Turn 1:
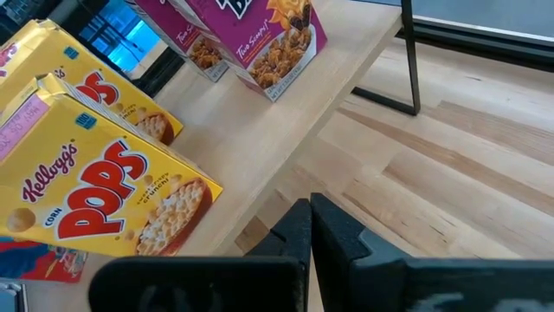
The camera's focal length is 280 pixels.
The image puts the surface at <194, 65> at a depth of 27 centimetres.
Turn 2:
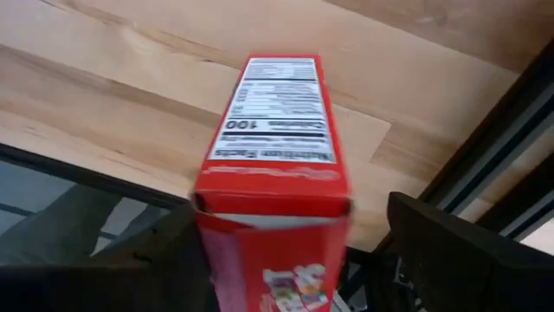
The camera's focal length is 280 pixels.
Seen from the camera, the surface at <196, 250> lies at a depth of 8 centimetres.
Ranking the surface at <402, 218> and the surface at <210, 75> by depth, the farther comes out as the surface at <210, 75>.
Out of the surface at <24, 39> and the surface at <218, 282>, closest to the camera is the surface at <218, 282>.
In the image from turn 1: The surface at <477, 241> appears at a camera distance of 26 centimetres.
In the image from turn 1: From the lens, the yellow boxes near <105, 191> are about 15 centimetres away.
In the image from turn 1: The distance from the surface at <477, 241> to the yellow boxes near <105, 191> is 30 centimetres.
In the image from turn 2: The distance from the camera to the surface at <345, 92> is 18 centimetres.
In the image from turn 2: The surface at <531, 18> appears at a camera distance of 15 centimetres.
